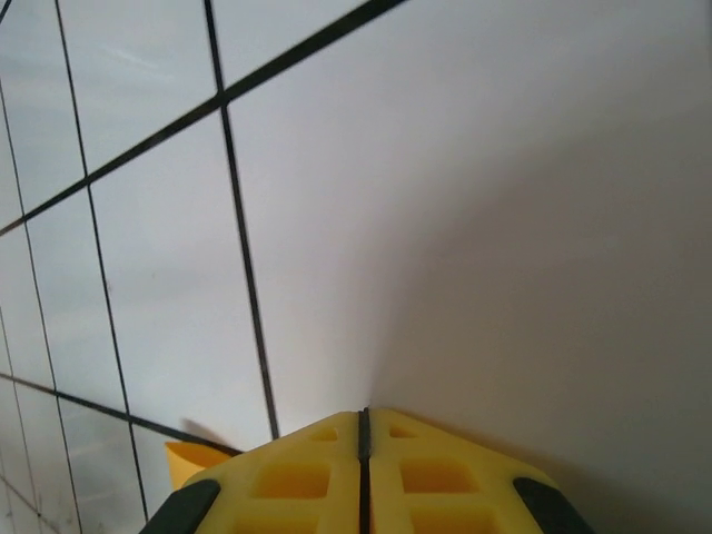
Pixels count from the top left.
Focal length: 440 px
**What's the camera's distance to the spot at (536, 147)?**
approx. 6.6 cm

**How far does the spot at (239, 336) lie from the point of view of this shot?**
approx. 12.3 cm

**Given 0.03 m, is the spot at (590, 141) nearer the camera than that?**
nope

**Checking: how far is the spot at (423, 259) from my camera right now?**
approx. 8.1 cm

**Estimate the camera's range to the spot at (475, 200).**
approx. 7.3 cm

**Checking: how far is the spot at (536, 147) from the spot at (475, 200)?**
approx. 1.2 cm

